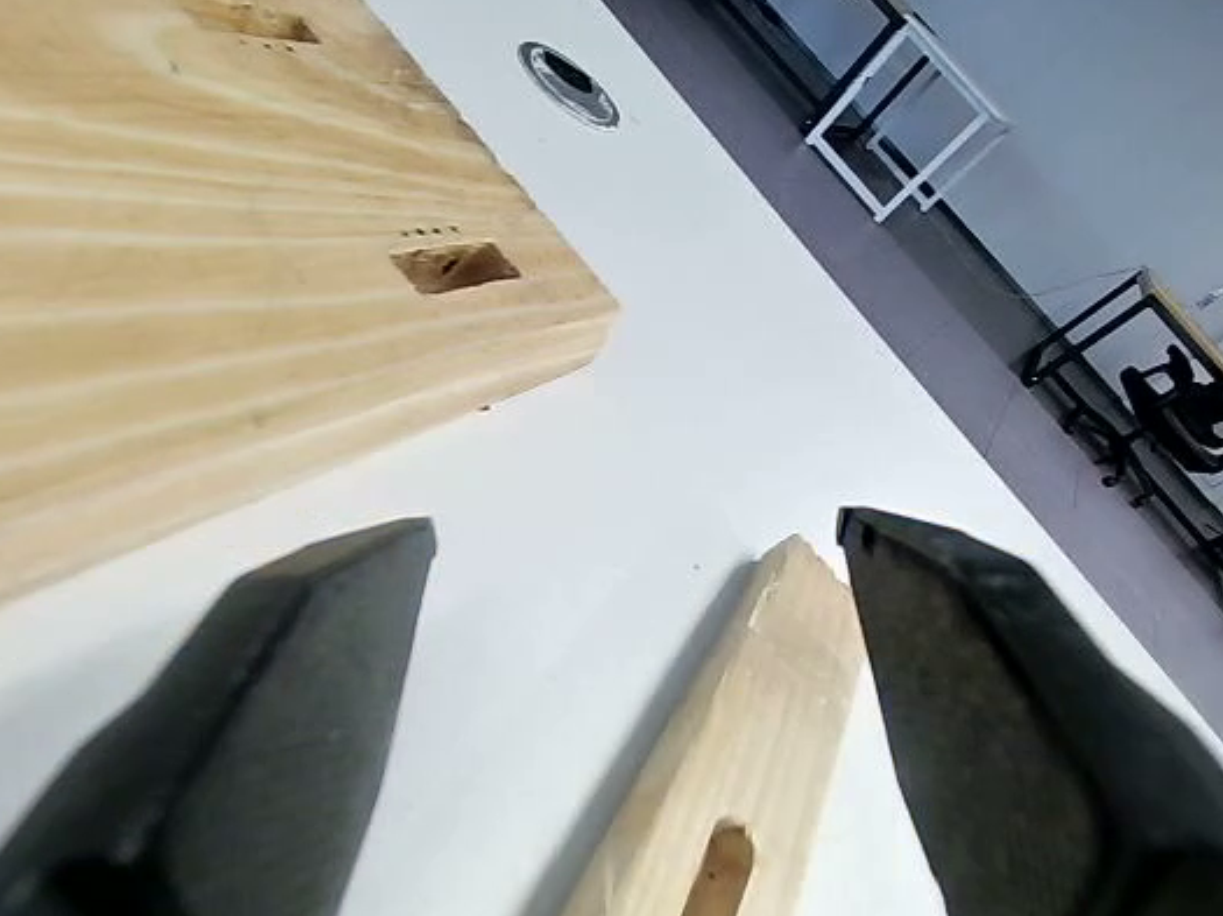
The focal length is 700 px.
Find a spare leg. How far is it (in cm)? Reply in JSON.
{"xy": [702, 840], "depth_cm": 13.8}
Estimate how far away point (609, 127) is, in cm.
36.1
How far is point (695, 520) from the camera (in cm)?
22.9
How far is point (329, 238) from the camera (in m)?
0.16
